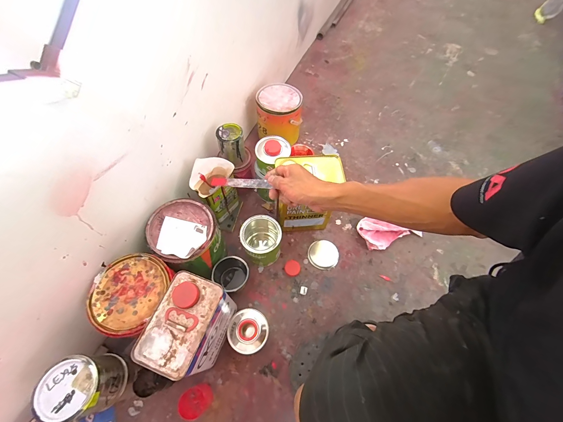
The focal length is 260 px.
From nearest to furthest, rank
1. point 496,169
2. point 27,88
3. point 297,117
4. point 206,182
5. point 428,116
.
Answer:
point 27,88, point 206,182, point 297,117, point 496,169, point 428,116

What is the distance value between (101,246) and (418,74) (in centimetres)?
144.5

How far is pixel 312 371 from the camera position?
0.301 m

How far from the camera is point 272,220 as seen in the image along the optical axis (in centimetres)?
70.8

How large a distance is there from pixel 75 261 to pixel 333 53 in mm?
1350

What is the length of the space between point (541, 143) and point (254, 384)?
1382mm

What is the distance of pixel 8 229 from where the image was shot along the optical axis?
365 mm

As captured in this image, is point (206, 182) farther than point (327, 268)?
No

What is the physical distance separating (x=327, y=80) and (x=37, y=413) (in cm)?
135.2

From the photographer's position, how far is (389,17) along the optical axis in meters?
1.455

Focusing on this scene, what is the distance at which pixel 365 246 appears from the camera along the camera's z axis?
2.673 ft

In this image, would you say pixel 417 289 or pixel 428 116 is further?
pixel 428 116

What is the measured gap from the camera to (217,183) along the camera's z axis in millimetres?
605

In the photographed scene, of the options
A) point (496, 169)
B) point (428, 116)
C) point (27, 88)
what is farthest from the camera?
point (428, 116)

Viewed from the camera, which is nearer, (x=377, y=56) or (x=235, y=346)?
(x=235, y=346)

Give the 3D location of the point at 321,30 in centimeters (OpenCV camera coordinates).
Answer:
(20.7, -93.0, 132.8)

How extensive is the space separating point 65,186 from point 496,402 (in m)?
0.662

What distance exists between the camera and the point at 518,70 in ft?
4.235

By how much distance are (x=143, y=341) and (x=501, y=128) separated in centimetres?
145.5

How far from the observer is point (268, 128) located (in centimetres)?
91.1

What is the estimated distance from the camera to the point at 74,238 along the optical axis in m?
0.469

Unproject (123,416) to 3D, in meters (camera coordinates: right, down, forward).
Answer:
(-0.369, 0.481, 0.602)

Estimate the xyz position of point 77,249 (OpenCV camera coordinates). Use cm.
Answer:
(-38.3, 7.3, 48.5)
